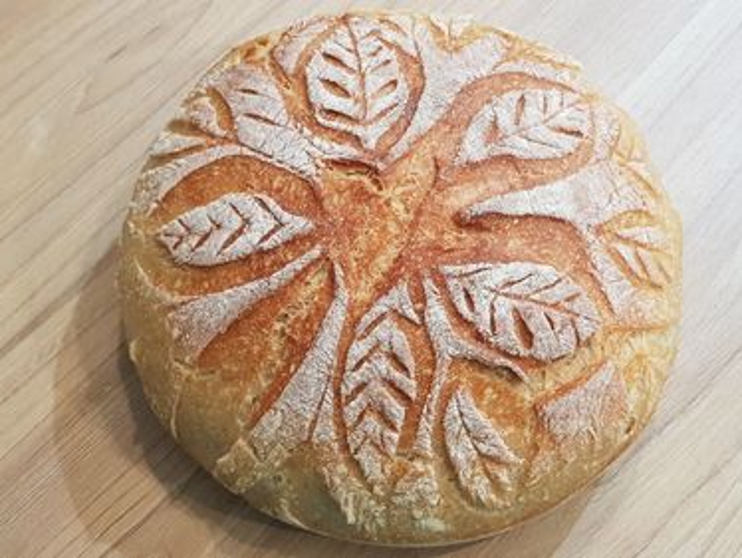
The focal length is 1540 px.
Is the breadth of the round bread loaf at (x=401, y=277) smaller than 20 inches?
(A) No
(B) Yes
(B)
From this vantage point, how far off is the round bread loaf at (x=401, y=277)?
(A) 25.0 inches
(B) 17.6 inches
(A)
